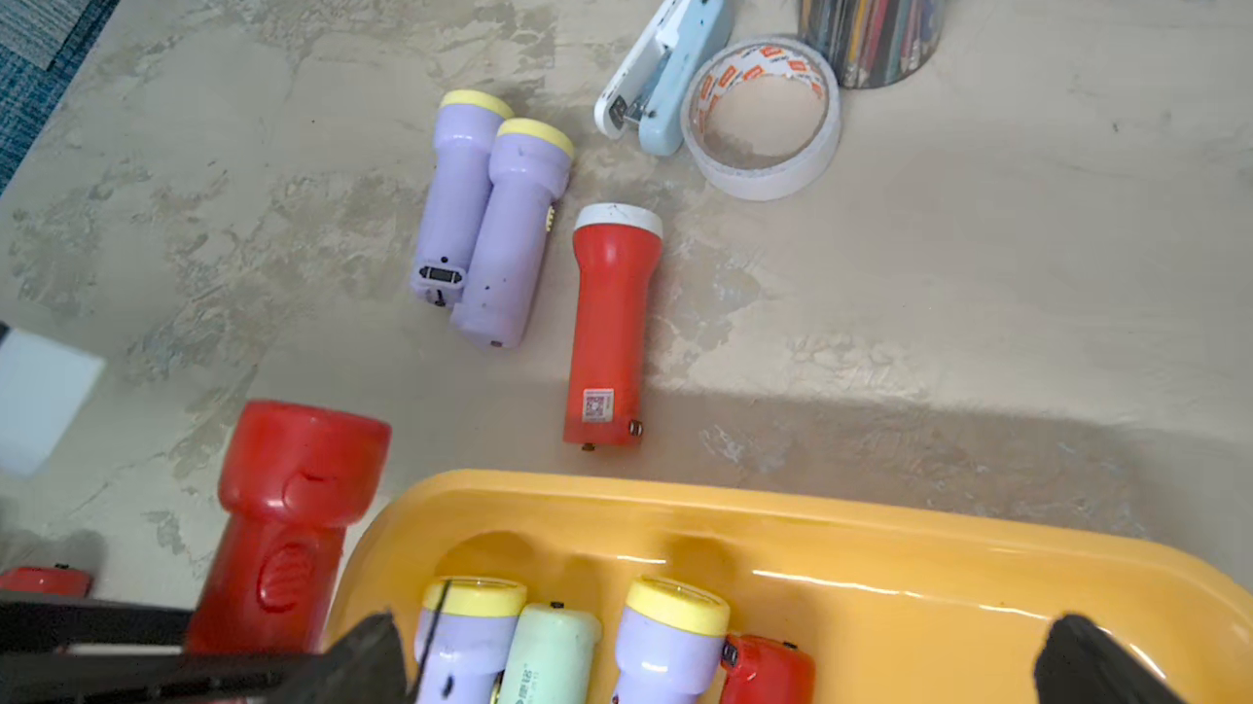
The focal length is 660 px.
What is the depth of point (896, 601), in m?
0.29
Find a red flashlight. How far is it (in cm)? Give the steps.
Pixel: (612, 329)
Edges: (608, 444), (619, 205)
Span in the image = √((619 - 608)² + (444 - 205)²) = 239 px
Actual span ≈ 11.4 cm
Depth = focal length · actual span / span in the image = 660 · 11.4 / 239 = 31.5 cm
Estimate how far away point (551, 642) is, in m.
0.28
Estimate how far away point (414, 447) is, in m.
0.37
